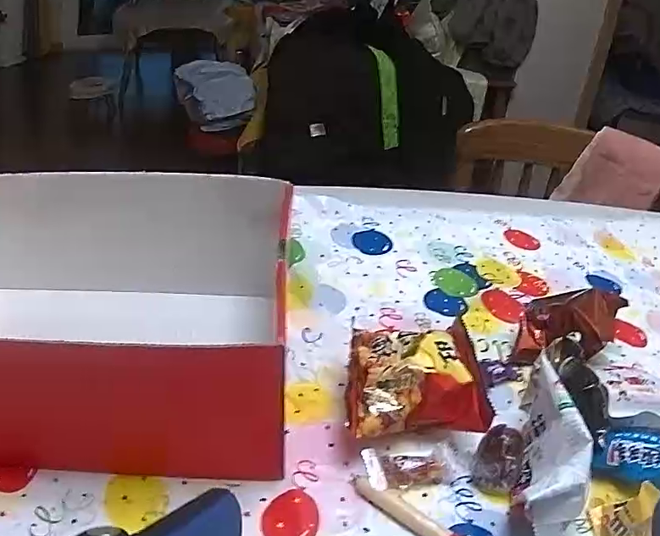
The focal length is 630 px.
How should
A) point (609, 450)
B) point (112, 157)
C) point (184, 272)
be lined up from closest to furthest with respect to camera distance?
1. point (609, 450)
2. point (184, 272)
3. point (112, 157)

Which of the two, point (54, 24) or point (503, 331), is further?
point (54, 24)

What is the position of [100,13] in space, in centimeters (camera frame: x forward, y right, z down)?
(448.0, -186.7, -200.9)

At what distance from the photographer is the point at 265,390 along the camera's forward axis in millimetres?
327

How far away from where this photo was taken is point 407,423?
1.286ft

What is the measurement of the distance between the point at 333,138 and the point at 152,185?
1.560m

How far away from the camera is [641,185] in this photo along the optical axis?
97.8cm

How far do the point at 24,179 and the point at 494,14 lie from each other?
6.321 ft

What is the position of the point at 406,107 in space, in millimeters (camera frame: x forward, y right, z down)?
(2004, 233, -525)

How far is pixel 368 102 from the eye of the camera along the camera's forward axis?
6.498 feet

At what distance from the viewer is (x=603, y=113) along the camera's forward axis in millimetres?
3261

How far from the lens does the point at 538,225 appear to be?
0.714 metres

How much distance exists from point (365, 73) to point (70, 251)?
159.5 cm

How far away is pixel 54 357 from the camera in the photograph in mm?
305

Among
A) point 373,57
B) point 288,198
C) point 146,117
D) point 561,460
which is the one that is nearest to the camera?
point 561,460

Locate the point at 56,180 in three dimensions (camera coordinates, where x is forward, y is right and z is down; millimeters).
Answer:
(476, -223, -74)

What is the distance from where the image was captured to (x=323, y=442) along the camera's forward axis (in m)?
0.394

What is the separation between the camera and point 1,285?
51.1 cm

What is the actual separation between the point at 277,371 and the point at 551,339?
0.812 feet

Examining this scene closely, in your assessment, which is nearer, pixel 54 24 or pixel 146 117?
pixel 146 117

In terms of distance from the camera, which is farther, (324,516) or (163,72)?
(163,72)

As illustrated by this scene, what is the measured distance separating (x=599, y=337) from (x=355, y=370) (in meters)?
0.187

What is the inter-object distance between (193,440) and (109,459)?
0.058 meters
